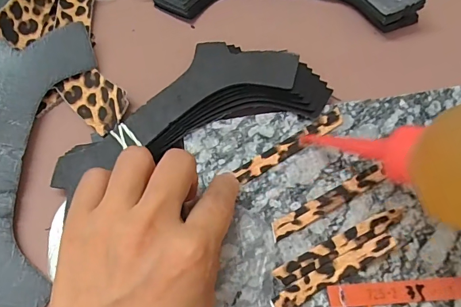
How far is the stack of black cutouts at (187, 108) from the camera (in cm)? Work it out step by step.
Opposite edges: (49, 184), (332, 91)
Real span ≈ 20.2 cm
Span in the image = √((332 − 49)² + (184 − 91)²) = 298 px
Focal length ≈ 390 px
Depth = focal length × real span / span in the image = 390 × 20.2 / 298 = 26.4 cm
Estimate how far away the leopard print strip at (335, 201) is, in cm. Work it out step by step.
Opposite edges: (273, 233), (382, 171)
Real span ≈ 7.8 cm
Span in the image = √((382 − 273)² + (233 − 171)²) = 125 px
Depth = focal length × real span / span in the image = 390 × 7.8 / 125 = 24.3 cm
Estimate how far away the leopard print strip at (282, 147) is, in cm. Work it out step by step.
Opposite edges: (237, 179), (340, 114)
Real span ≈ 8.0 cm
Span in the image = √((340 − 237)² + (179 − 114)²) = 122 px
Depth = focal length × real span / span in the image = 390 × 8.0 / 122 = 25.6 cm
